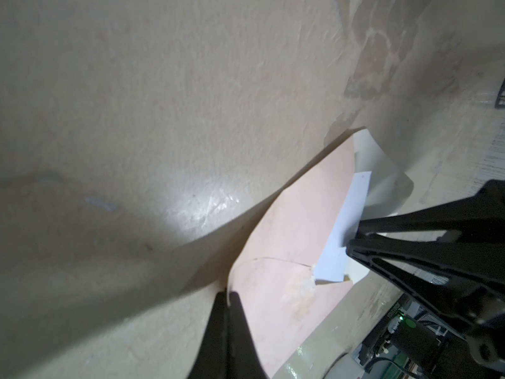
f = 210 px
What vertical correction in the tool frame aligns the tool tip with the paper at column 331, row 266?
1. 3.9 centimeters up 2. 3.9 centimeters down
2.
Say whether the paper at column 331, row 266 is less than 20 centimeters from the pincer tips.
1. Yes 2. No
1.
